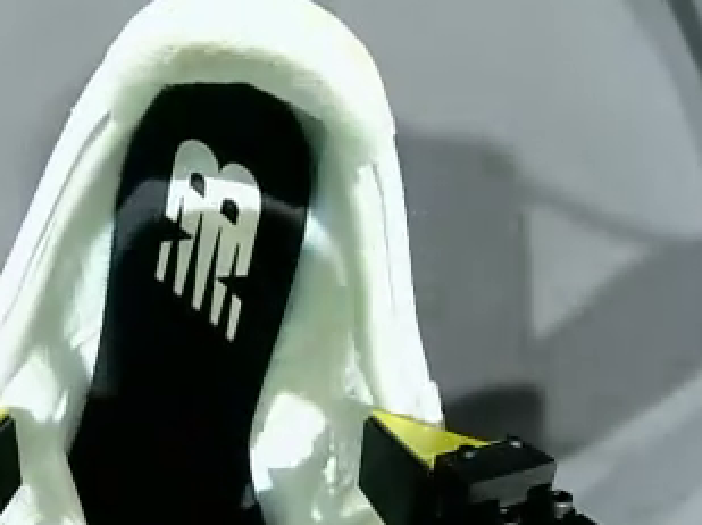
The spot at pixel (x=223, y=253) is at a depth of 0.145m.
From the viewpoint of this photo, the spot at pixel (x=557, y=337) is 0.243m away.
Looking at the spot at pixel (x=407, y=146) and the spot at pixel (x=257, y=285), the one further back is the spot at pixel (x=407, y=146).
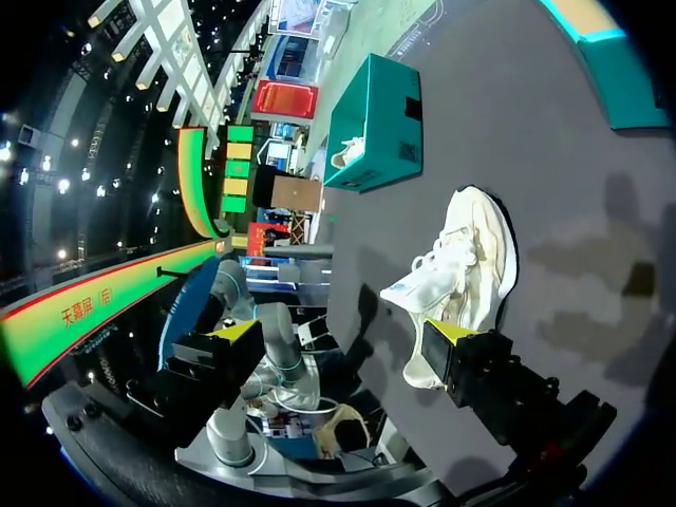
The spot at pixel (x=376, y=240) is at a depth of 0.642m.
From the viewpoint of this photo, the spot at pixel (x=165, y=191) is 5.230m away.
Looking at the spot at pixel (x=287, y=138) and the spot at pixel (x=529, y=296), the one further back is the spot at pixel (x=287, y=138).
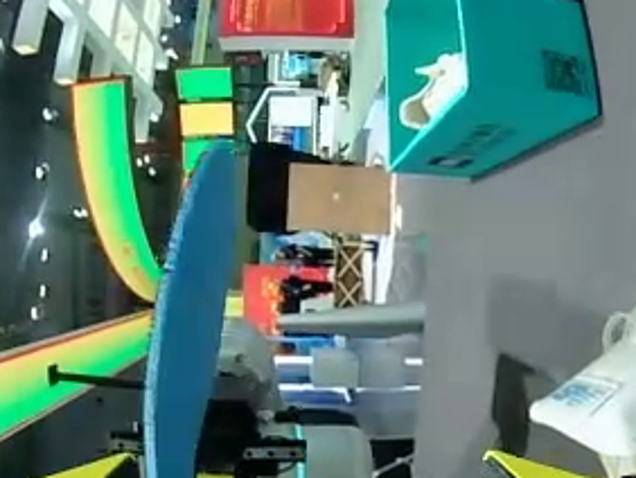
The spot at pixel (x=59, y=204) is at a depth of 6.691m.
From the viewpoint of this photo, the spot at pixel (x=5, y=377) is 5.357m away.
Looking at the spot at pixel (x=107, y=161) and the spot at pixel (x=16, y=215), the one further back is the spot at pixel (x=107, y=161).
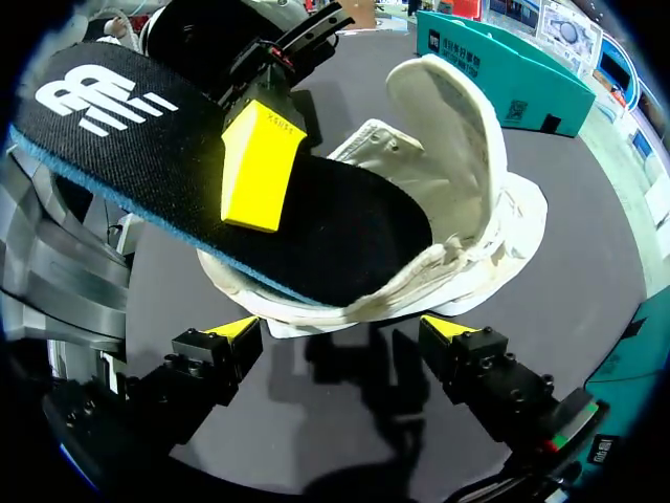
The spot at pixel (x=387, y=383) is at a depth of 0.153m.
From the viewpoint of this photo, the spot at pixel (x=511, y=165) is 0.225m away.
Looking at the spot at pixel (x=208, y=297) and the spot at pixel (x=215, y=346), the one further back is the spot at pixel (x=208, y=297).
